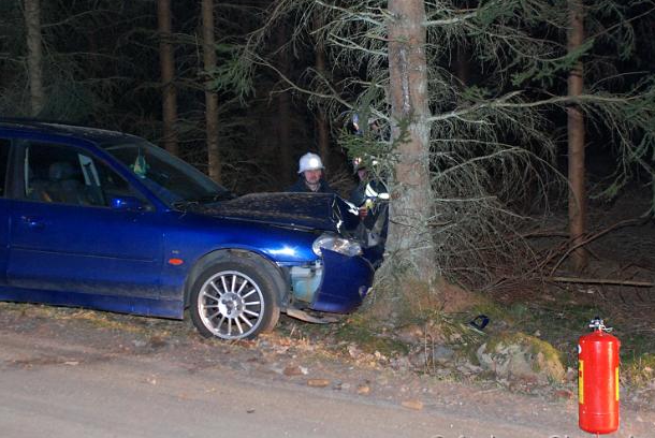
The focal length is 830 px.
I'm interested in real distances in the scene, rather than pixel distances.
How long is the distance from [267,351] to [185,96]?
1677 cm

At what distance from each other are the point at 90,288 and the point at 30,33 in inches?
383

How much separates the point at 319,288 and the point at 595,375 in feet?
10.1

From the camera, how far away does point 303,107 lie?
2407 cm

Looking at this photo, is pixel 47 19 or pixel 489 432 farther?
pixel 47 19

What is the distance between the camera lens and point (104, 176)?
8.16 m

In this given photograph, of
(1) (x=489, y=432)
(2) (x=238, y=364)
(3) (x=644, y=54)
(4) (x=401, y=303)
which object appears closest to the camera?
(1) (x=489, y=432)

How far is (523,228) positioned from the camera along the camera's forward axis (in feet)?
40.1

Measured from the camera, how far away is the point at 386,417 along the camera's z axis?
5.95m

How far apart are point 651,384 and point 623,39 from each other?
20.8 feet

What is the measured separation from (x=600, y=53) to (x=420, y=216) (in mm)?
14841

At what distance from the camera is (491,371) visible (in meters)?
7.18

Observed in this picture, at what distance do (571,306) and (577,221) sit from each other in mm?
2066

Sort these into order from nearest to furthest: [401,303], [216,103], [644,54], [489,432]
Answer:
[489,432], [401,303], [216,103], [644,54]

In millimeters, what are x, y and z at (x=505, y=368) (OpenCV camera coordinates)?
(1514, 1276, 7057)

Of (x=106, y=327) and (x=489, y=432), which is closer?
(x=489, y=432)

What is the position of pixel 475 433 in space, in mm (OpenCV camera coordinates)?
(1007, 1459, 5666)

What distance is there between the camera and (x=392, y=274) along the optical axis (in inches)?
336

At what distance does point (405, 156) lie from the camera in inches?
332

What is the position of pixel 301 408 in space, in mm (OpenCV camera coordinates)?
(-190, 1379, 6099)

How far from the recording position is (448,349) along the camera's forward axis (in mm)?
7762

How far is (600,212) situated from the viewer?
51.7 ft
